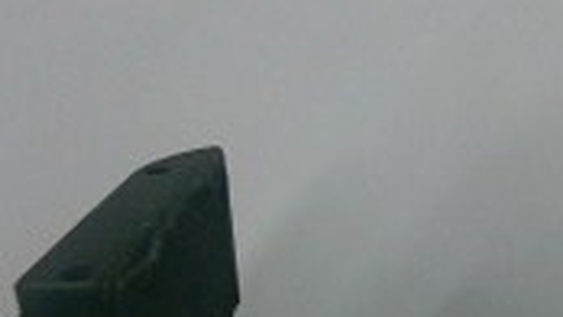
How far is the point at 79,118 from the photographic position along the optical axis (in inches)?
7.51

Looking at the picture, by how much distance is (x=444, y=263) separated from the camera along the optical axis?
13.3cm

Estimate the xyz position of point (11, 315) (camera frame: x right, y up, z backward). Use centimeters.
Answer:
(-5.5, -3.3, -15.8)

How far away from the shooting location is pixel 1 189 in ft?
0.604

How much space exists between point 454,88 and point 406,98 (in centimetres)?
1.1

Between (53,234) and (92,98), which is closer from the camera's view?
(53,234)

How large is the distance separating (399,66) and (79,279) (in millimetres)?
107

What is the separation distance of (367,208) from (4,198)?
0.089 m

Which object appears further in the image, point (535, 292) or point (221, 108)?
point (221, 108)

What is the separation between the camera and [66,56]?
8.15 inches

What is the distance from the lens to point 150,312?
0.271ft

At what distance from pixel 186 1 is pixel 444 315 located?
0.392 ft

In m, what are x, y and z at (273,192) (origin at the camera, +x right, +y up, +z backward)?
(-0.001, -0.008, -0.157)

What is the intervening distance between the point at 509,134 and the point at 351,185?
36 mm

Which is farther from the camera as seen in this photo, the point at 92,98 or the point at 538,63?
the point at 92,98

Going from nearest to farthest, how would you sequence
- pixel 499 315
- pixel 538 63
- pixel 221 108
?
pixel 499 315
pixel 538 63
pixel 221 108

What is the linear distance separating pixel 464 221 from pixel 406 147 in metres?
0.023

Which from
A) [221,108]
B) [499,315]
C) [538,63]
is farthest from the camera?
[221,108]

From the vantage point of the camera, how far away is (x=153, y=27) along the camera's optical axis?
0.203 meters

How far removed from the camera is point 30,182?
183 millimetres

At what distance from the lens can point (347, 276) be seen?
13.8 cm

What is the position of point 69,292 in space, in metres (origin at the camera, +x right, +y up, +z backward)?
(-0.021, -0.014, -0.076)

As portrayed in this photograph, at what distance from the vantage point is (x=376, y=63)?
170mm
